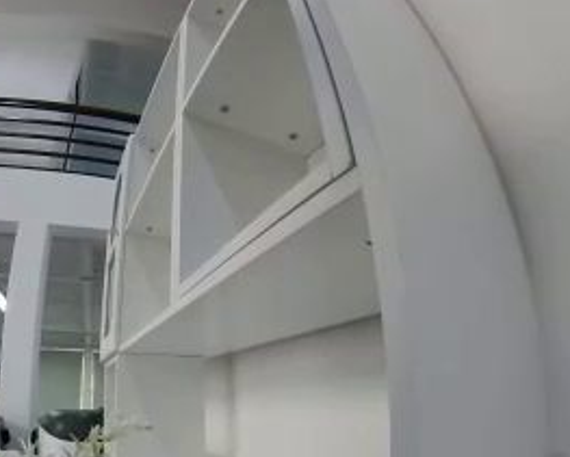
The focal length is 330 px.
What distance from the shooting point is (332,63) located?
0.221 metres

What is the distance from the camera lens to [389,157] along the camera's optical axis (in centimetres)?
17.7

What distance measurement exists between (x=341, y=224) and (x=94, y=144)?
276.2 cm

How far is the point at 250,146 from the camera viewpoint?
54.7 centimetres

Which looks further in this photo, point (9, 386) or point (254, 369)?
point (9, 386)

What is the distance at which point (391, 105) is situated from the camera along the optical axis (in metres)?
0.213

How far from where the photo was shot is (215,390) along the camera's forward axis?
0.837 meters

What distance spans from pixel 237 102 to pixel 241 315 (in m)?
0.311

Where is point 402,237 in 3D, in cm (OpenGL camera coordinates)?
(5.3, -0.2, -15.3)

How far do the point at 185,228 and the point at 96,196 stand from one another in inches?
81.39

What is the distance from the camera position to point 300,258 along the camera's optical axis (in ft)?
0.830

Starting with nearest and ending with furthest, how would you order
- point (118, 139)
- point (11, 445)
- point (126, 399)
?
1. point (126, 399)
2. point (11, 445)
3. point (118, 139)

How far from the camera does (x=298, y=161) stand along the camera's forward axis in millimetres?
601

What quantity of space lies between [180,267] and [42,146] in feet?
8.619

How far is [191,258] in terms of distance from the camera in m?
0.397

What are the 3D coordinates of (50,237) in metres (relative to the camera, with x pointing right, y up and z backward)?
(-1.547, 0.041, -1.910)

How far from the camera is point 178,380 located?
0.677 meters

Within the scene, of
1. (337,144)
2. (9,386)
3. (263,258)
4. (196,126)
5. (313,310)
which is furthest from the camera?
(9,386)

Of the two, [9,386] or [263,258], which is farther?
[9,386]

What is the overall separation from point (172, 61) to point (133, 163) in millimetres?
295

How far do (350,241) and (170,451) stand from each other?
0.668 m

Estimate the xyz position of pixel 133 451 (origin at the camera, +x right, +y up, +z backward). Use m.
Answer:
(-0.323, -0.469, -0.539)
